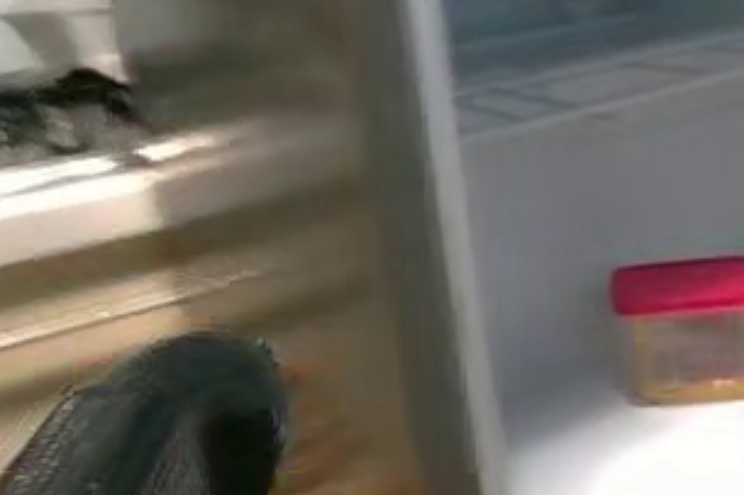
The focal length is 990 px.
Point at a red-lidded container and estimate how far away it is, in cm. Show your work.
Pixel: (701, 315)
Endpoints: (693, 259), (705, 400)
Size in the image = √((705 − 693)² + (400 − 259)²) = 142 px
Physical size ≈ 8.1 cm
Distance from the camera = focal length × physical size / size in the image = 990 × 8.1 / 142 = 56.5 cm
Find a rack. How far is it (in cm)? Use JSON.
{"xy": [542, 81], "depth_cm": 55.6}
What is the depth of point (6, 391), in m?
0.70
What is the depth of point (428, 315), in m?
0.35
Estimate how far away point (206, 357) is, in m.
0.09
